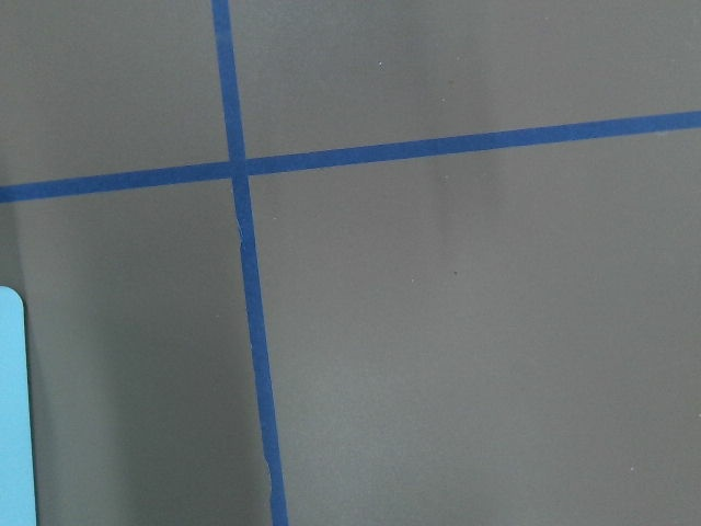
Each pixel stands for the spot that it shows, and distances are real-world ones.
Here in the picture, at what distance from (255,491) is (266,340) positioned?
0.098 metres

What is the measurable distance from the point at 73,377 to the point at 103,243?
0.087 m

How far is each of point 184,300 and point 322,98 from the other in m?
0.153

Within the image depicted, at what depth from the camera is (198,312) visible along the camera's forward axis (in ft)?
1.045

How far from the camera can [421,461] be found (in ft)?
1.070

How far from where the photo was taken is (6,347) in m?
0.295

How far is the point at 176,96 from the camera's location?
312 millimetres

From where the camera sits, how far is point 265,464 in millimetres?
324

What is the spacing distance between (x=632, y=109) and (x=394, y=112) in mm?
150

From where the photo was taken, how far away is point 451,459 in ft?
1.071

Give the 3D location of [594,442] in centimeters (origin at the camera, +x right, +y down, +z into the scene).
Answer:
(15.8, 11.8, 32.8)

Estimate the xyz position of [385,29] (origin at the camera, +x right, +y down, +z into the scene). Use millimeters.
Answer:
(21, -144, 313)

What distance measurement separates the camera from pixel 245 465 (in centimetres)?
32.4

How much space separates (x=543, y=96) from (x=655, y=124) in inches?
2.91

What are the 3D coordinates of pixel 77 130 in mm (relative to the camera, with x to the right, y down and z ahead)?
(-169, -80, 311)

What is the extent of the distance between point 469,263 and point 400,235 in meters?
0.048

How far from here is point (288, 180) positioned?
1.036ft

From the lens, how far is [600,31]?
12.42 inches
